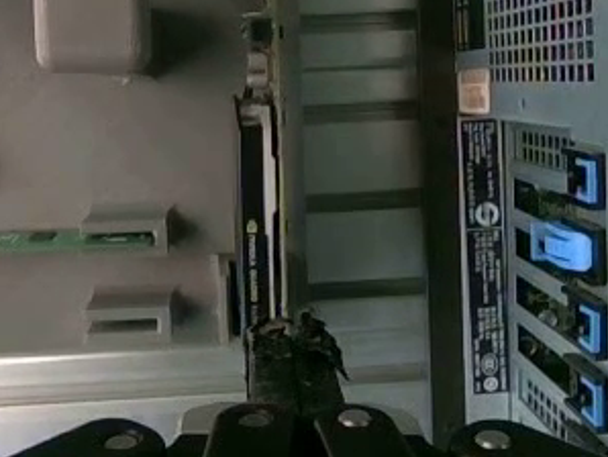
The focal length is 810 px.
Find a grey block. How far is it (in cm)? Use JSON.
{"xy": [88, 3], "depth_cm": 20.8}
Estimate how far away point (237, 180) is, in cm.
27.7
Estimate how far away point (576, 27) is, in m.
0.23
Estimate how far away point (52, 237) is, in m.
0.34
